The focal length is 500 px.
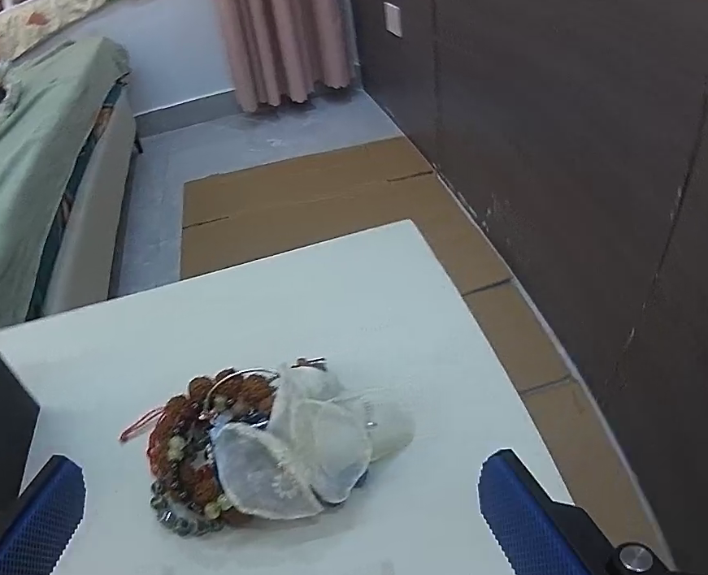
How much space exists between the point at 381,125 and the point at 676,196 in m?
1.175

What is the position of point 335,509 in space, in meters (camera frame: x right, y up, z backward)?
(-0.007, -0.117, -0.246)

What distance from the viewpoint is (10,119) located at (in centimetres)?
80.9

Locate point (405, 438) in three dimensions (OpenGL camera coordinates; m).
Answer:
(0.030, -0.085, -0.273)

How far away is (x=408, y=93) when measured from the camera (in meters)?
1.350

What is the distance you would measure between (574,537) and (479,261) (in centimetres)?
100.1

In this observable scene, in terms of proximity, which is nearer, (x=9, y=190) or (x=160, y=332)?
(x=160, y=332)

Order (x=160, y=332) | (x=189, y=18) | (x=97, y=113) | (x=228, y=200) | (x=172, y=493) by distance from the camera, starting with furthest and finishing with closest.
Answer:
1. (x=189, y=18)
2. (x=228, y=200)
3. (x=97, y=113)
4. (x=160, y=332)
5. (x=172, y=493)

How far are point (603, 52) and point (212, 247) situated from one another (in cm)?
94.2

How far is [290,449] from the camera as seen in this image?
227 mm

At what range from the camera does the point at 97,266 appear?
2.888 feet

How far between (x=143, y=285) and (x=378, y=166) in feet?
2.319

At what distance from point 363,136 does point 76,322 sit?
50.80 inches

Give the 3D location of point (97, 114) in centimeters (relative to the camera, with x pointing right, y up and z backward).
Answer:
(-62.7, 44.9, -108.5)

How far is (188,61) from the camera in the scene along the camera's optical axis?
5.244 feet

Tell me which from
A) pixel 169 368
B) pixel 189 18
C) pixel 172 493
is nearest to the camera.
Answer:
pixel 172 493

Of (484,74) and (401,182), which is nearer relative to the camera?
(484,74)

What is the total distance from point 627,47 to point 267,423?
0.605 meters

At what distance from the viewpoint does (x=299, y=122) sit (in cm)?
164.5

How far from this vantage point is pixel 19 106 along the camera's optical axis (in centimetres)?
88.5

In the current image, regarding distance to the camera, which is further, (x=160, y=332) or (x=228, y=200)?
(x=228, y=200)

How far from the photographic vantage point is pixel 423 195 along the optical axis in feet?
4.092

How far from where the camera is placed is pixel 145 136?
171.8 cm
